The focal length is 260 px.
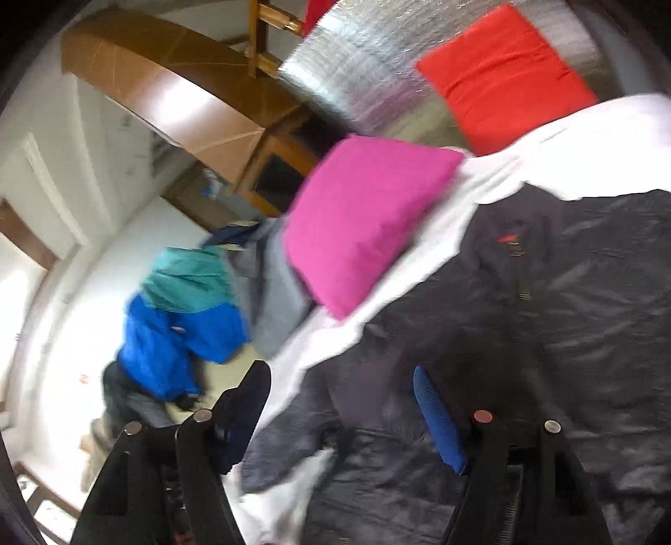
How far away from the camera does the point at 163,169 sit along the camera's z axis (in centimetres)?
326.1

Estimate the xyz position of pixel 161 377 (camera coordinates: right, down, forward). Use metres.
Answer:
(-0.483, 0.225, 0.549)

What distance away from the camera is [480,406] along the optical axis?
0.603 feet

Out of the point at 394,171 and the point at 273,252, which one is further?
the point at 273,252

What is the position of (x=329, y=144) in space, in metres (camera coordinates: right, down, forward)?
(-0.040, -0.576, 0.870)

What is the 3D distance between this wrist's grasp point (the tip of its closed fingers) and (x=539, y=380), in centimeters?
16.2

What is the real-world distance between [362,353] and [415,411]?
0.407ft

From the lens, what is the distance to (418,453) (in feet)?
0.665

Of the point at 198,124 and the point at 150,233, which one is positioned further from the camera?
the point at 150,233

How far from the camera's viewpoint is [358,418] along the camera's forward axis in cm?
28.3

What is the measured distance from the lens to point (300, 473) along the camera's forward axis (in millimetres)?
305

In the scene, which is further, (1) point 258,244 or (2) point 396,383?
(1) point 258,244

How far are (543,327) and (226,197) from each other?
15.205 feet

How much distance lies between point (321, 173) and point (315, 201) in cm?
8.0

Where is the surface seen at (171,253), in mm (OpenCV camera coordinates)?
(-612, -151, 784)

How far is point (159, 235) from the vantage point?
10.909ft

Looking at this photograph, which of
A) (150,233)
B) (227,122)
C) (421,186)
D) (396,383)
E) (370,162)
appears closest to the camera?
(396,383)

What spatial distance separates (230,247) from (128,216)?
3816 mm

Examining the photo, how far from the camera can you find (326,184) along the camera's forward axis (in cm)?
51.1

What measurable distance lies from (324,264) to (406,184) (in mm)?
210

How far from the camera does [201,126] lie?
770 millimetres

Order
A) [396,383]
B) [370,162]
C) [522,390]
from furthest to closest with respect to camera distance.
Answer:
1. [370,162]
2. [396,383]
3. [522,390]

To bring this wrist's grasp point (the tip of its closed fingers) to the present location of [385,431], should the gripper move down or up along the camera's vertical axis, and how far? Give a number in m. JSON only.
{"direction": "down", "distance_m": 0.113}

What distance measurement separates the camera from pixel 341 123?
0.825 m

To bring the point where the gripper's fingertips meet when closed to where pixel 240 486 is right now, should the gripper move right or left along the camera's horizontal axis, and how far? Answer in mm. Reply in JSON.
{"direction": "left", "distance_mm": 217}

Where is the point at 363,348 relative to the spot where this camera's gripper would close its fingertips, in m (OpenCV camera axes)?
(0.032, 0.038, 0.221)

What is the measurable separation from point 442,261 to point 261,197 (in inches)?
36.53
